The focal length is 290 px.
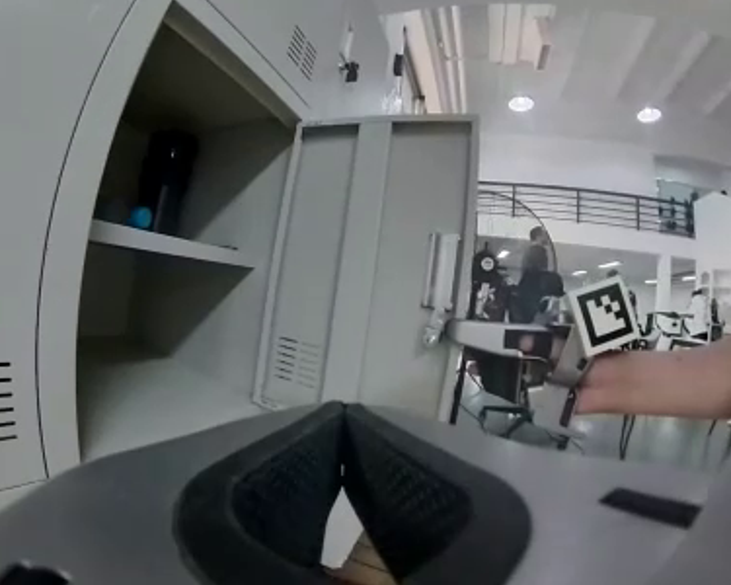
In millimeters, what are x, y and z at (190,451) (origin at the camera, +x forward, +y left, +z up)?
(66, 45, -43)

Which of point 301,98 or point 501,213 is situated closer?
point 301,98

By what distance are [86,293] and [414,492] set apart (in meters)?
0.63

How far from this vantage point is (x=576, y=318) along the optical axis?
0.25m

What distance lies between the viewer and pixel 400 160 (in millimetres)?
380

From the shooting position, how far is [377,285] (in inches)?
15.48

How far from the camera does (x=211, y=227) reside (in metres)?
0.45

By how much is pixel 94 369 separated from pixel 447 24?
202.95 inches

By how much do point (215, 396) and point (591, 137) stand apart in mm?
7132

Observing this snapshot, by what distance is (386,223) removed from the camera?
0.39 metres

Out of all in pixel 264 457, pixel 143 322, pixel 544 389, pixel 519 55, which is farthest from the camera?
pixel 519 55

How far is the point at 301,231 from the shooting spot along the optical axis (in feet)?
1.34

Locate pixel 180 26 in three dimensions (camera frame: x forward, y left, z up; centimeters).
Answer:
(18.4, 17.5, 25.6)

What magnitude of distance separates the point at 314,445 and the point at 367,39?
0.79 m

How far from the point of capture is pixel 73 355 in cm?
15.8

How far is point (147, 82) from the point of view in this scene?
0.888 ft

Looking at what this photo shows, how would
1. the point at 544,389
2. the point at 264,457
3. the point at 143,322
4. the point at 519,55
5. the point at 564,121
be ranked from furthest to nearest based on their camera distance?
the point at 564,121 → the point at 519,55 → the point at 143,322 → the point at 544,389 → the point at 264,457

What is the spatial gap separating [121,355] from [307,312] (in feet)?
1.14

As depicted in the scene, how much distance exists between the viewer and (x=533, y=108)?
4641 mm

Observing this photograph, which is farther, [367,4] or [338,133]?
[367,4]

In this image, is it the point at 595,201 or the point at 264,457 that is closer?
the point at 264,457

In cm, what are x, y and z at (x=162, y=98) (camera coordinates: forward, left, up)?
(31.5, 29.3, 28.0)

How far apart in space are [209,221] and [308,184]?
0.648ft
